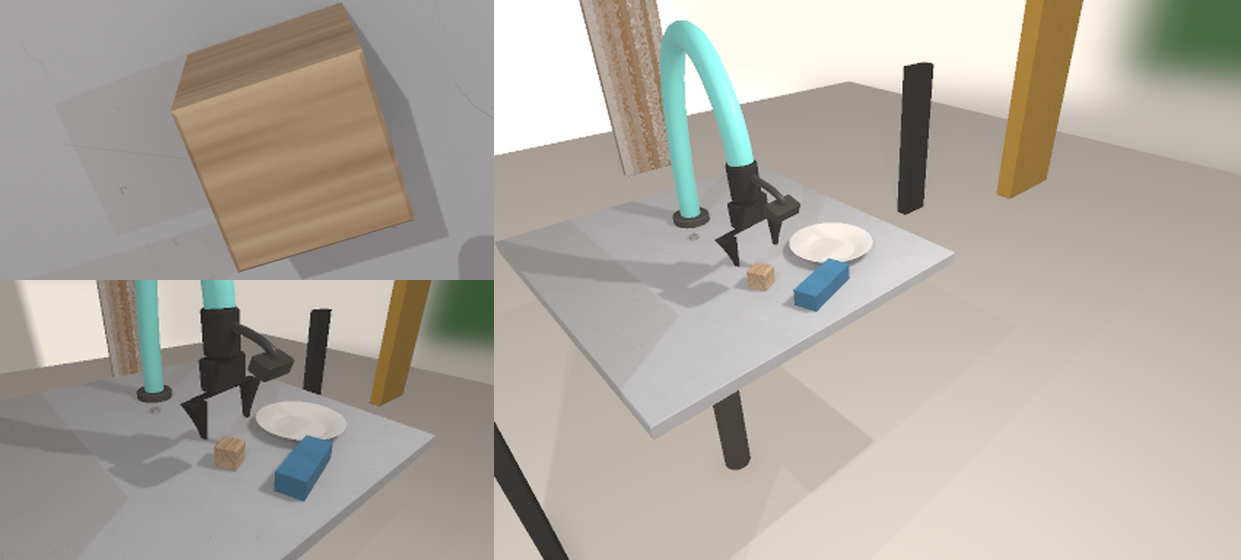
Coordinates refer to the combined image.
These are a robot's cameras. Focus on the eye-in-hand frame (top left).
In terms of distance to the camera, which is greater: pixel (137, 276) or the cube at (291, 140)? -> The farther one is pixel (137, 276).
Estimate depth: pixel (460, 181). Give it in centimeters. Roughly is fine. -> It's 20 cm away.
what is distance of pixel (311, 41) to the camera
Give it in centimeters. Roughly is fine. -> Close to 16 cm.
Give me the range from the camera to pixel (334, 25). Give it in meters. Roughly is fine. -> 0.17 m.
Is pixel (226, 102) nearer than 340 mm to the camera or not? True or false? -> True
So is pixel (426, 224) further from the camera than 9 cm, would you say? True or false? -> True
